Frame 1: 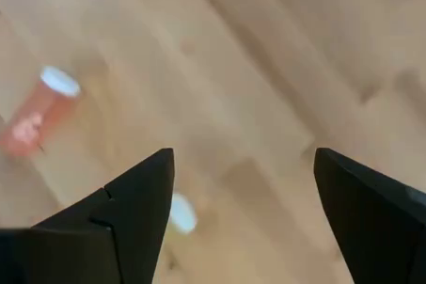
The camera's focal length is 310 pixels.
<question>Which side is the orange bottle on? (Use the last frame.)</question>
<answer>left</answer>
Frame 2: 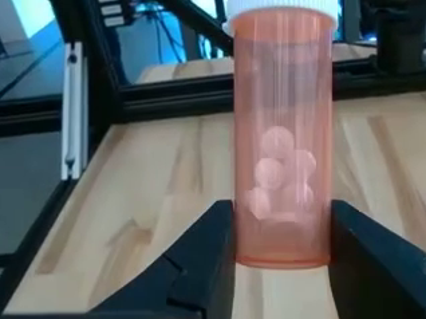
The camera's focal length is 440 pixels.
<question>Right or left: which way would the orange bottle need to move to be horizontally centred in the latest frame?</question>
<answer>left</answer>
